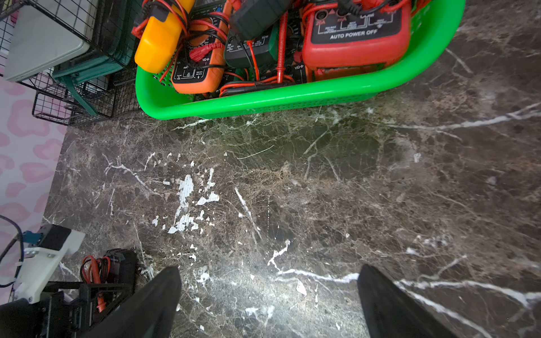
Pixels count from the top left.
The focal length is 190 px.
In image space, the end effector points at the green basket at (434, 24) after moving up.
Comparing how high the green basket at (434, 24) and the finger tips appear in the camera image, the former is higher.
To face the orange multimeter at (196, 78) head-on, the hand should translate 3.9 inches to the left and 3.0 inches up.
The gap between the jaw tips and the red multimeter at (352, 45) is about 6.9 inches.
